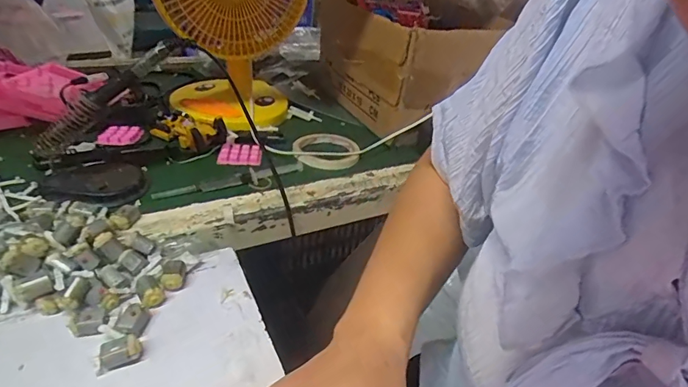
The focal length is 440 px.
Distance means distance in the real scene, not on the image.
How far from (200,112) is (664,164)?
626 millimetres

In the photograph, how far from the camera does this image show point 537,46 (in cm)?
23.7

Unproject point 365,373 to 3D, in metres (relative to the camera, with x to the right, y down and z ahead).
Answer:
(0.012, 0.101, 0.246)

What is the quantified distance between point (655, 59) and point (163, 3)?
562mm

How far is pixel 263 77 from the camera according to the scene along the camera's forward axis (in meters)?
0.863

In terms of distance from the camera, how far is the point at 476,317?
271 mm

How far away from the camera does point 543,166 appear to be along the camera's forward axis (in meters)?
0.240

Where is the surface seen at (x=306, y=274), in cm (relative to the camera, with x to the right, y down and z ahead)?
(-9.2, 19.8, 107.8)

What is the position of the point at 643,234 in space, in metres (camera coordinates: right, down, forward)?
(0.120, 0.016, 0.175)

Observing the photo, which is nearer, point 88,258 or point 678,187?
point 678,187

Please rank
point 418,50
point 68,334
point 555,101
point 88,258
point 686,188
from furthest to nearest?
point 418,50, point 88,258, point 68,334, point 555,101, point 686,188

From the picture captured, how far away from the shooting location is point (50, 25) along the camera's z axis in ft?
3.001

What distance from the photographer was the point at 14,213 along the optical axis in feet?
1.554

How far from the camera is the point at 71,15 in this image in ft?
3.284

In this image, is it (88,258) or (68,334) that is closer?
(68,334)

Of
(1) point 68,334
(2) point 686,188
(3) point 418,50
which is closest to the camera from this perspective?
(2) point 686,188

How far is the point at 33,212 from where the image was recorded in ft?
1.552

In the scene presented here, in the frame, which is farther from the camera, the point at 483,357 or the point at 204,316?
the point at 204,316

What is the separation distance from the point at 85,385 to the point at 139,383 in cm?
4.0

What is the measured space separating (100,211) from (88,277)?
118 mm

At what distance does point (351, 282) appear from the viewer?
891mm

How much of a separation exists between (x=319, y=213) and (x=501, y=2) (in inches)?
30.31

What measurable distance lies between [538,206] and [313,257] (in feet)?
2.877
